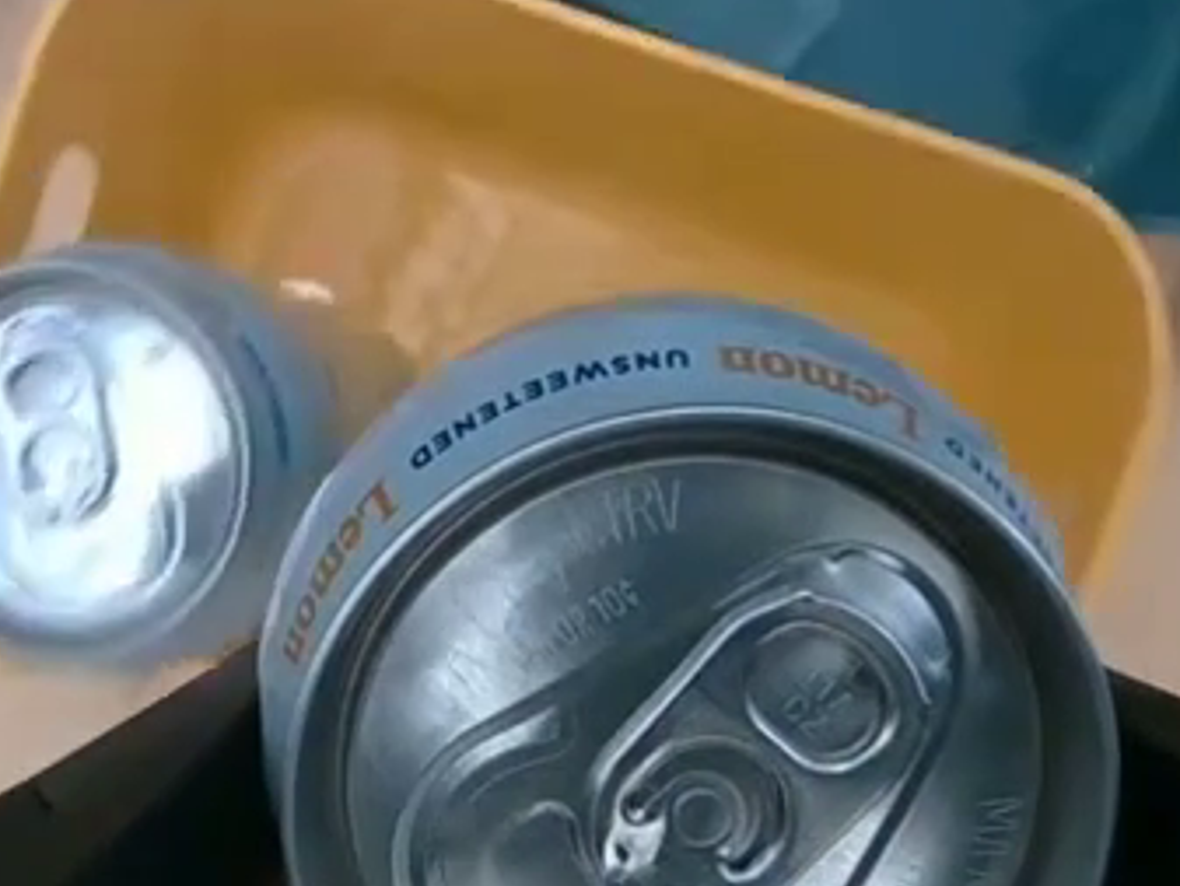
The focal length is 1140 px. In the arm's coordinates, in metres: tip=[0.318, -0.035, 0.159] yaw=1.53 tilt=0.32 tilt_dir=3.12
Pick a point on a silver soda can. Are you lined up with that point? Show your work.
Silver soda can: pixel (688, 702)
Going straight down, the gripper lands at: (674, 696)
Gap right in the image ≈ -0.002 m
Gap up in the image ≈ 0.006 m
Image right, in the arm's axes = (cos(yaw), sin(yaw)) = (cos(1.53), sin(1.53)) = (0.041, 0.999)
Image up, in the arm's axes = (-sin(yaw), cos(yaw)) = (-0.999, 0.041)
Move = gap right × image right + gap up × image up = -0.002 × (0.041, 0.999) + 0.006 × (-0.999, 0.041) = (-0.006, -0.002) m
New position = tip + move = (0.318, -0.035) + (-0.006, -0.002) = (0.312, -0.037) m
Distance to move = √((-0.006)² + (-0.002)²) = 0.006 m
Lined up (within 0.02 m)? 0.006 < 0.02, so yes
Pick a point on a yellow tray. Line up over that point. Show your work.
Yellow tray: pixel (446, 155)
Going straight down, the gripper lands at: (674, 696)
Gap right in the image ≈ -0.041 m
Gap up in the image ≈ 0.095 m
Image right, in the arm's axes = (cos(yaw), sin(yaw)) = (cos(1.53), sin(1.53)) = (0.041, 0.999)
Image up, in the arm's axes = (-sin(yaw), cos(yaw)) = (-0.999, 0.041)
Move = gap right × image right + gap up × image up = -0.041 × (0.041, 0.999) + 0.095 × (-0.999, 0.041) = (-0.097, -0.037) m
New position = tip + move = (0.318, -0.035) + (-0.097, -0.037) = (0.221, -0.072) m
Distance to move = √((-0.097)² + (-0.037)²) = 0.104 m
Lined up already (within 0.02 m)? 0.104 ≥ 0.02, so no
